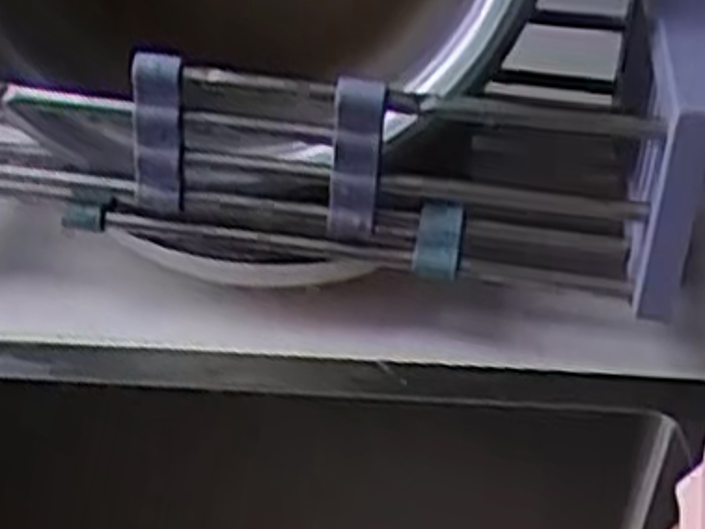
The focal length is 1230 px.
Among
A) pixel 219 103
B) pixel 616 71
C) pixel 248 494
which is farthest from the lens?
pixel 616 71

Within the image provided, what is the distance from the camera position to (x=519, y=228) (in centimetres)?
49.0

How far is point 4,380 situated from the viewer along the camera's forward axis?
18.22 inches

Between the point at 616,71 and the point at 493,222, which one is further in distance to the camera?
the point at 616,71

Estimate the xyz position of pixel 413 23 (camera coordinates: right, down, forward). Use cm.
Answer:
(3.3, -13.2, 68.5)

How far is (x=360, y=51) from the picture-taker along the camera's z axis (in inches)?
28.72

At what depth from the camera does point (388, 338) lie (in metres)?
0.497

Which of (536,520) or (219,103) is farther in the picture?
(536,520)

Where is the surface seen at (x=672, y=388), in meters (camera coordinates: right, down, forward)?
(0.127, 0.049, 0.491)

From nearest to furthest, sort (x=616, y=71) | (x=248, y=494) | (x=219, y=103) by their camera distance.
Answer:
(x=219, y=103), (x=248, y=494), (x=616, y=71)

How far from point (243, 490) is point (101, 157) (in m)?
0.146

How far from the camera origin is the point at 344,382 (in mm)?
475

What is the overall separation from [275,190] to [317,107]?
39mm

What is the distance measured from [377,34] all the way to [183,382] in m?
0.315

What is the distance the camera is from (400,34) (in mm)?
702

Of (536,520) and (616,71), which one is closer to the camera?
(536,520)

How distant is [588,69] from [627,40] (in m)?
0.022

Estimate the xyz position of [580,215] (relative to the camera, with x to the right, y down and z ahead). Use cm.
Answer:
(8.8, -1.9, 48.1)

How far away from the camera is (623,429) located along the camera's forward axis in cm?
47.9

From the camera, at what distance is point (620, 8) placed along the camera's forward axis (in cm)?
56.2

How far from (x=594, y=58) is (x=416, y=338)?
0.550ft

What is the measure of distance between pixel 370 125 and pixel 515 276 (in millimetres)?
84

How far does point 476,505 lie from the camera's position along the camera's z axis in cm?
50.1
